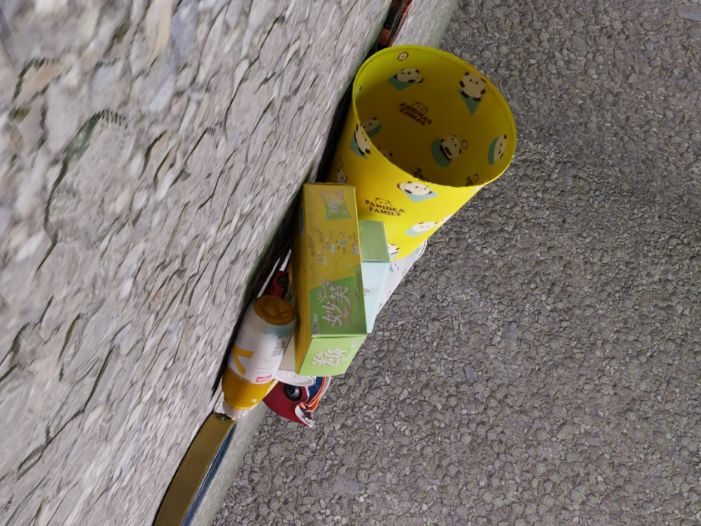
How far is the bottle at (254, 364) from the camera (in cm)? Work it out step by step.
Edges: (277, 296), (234, 418)
Actual size ≈ 17.0 cm
Apparent size = √((277 − 234)² + (418 − 296)²) = 129 px
Focal length ≈ 690 px
Depth = focal length × actual size / apparent size = 690 × 17.0 / 129 = 90.9 cm
